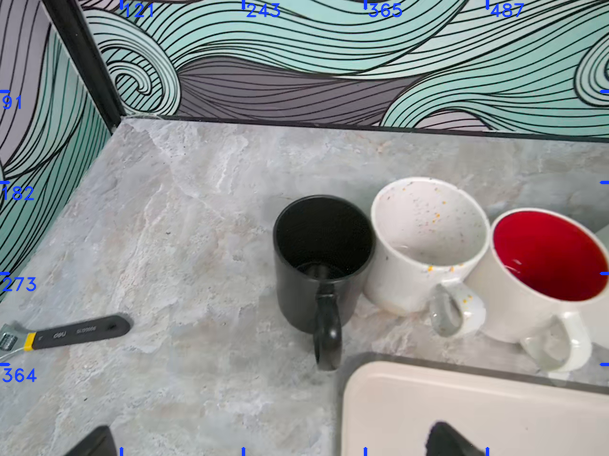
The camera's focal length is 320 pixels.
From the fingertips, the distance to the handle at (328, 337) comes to 5.7 inches.
